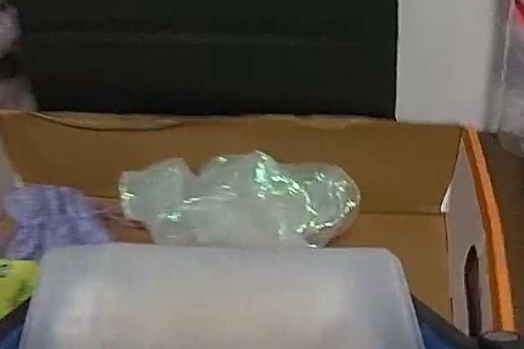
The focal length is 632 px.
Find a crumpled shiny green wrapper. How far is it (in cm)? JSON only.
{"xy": [242, 189], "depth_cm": 30.6}
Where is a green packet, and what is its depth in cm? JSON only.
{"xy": [2, 287], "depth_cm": 34.7}
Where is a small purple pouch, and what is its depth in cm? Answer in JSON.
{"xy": [51, 211], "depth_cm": 39.5}
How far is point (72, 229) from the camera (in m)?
0.390
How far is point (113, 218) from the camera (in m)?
0.424
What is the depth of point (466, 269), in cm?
31.9
